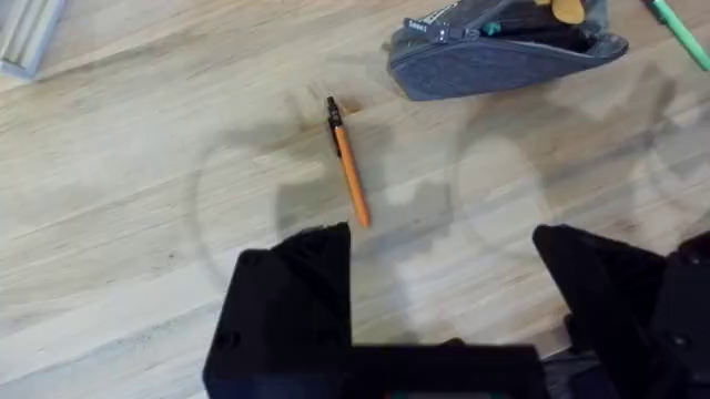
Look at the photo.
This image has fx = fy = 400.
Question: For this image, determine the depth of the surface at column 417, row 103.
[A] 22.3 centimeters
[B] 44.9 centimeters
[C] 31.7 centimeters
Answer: B

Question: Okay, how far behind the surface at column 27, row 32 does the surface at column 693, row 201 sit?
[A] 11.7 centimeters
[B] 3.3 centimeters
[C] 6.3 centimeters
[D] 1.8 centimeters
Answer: A

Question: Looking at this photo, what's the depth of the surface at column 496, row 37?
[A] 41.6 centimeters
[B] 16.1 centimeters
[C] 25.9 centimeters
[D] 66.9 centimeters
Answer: A

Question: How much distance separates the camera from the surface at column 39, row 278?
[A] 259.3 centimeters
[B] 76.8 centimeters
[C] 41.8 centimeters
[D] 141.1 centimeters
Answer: C

